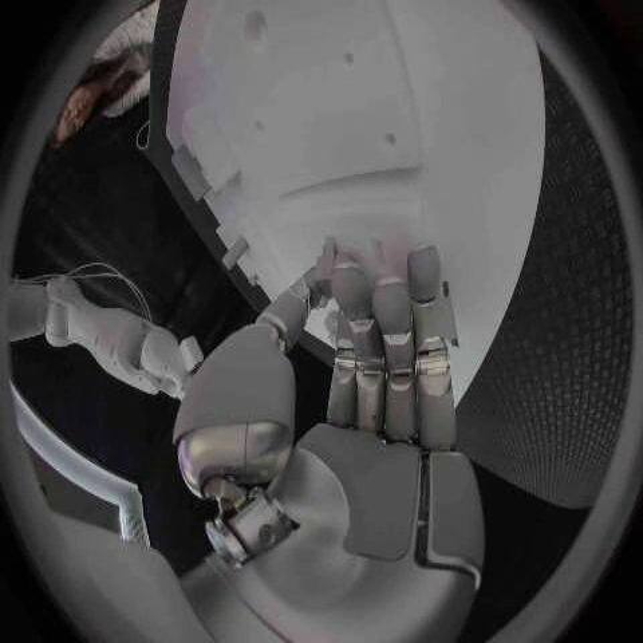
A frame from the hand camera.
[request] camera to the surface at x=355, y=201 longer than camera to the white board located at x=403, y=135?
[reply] yes
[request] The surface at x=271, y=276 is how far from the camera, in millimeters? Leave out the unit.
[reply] 251
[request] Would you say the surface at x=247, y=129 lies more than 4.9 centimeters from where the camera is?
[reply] yes
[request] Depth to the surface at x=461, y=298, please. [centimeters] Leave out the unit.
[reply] 9.3
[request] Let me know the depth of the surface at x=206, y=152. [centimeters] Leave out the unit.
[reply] 13.1
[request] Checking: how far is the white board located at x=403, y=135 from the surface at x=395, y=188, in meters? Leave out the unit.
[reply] 0.025
